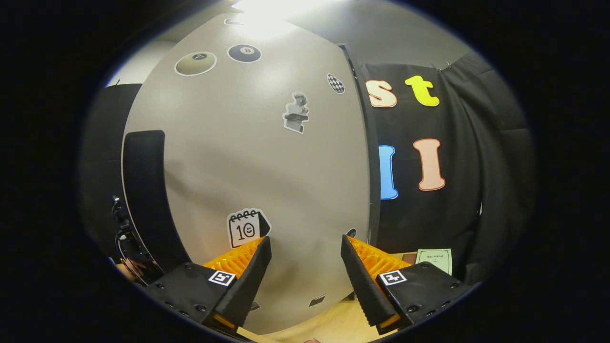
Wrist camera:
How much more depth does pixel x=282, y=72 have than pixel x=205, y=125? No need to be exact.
2 inches
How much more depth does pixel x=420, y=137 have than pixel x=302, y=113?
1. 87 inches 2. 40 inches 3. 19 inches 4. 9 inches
3
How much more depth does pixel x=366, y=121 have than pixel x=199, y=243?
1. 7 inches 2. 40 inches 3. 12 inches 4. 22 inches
1
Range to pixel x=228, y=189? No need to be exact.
5 inches
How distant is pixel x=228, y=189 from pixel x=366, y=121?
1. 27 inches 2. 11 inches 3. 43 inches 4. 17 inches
2
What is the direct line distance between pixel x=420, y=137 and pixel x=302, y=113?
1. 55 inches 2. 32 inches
2
